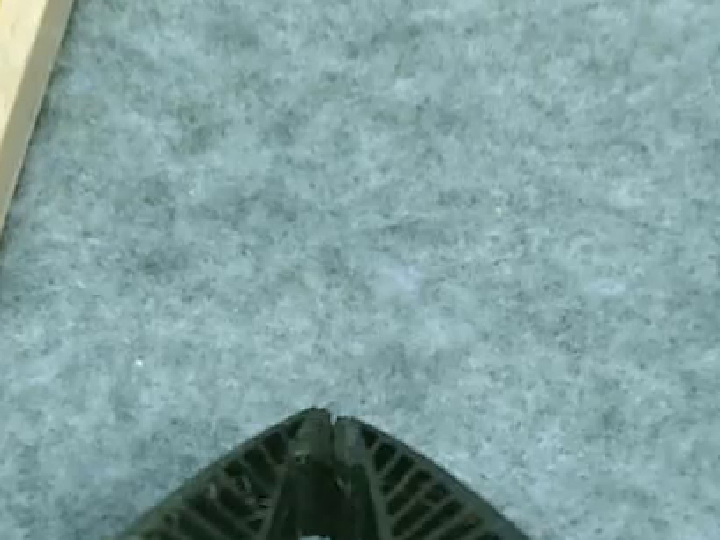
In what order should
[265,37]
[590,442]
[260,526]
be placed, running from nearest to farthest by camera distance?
[260,526] → [590,442] → [265,37]

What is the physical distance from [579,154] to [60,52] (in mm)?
104

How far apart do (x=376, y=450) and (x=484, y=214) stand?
5.3 centimetres

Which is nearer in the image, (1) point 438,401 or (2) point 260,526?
(2) point 260,526

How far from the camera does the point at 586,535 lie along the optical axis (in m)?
0.134

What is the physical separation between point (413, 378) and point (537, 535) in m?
0.034

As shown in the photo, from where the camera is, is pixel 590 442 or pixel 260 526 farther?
pixel 590 442

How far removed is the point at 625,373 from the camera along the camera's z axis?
139mm

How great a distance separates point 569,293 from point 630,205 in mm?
21

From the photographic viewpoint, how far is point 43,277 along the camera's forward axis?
151mm

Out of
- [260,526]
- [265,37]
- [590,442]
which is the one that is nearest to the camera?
[260,526]

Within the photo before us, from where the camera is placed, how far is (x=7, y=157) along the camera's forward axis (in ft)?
0.494

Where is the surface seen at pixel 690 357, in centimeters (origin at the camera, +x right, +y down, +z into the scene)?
(5.9, 1.5, 13.9)

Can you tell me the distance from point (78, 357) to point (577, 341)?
90mm

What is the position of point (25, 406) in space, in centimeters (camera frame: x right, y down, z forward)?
(-6.0, 2.5, 14.5)

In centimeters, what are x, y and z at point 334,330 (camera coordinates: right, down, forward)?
(-0.5, 1.1, 14.4)

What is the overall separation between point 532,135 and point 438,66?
23mm

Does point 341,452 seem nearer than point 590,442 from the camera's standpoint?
Yes

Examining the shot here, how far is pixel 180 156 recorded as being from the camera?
0.155 meters

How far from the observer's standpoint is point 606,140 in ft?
0.490

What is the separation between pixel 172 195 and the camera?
0.153 metres

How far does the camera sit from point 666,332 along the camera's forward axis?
140 mm

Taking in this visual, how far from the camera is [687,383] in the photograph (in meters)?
0.138
